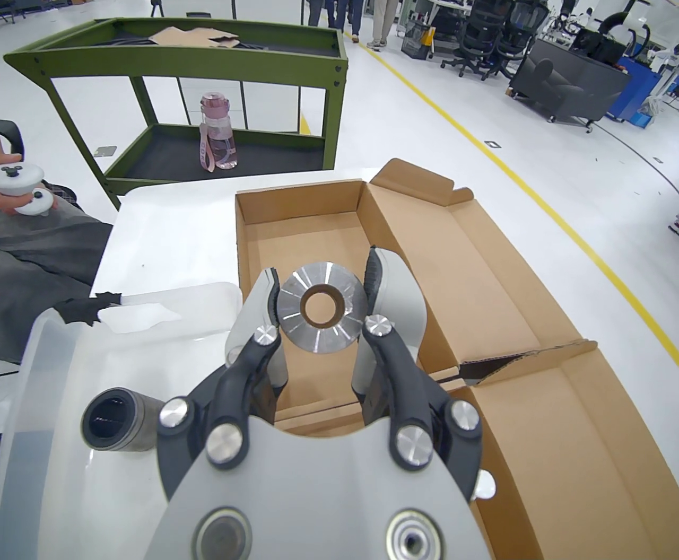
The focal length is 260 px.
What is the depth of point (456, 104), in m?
2.463
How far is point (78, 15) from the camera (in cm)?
297.1
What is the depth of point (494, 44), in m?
2.876
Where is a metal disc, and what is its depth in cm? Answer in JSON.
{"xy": [331, 279], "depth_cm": 12.0}
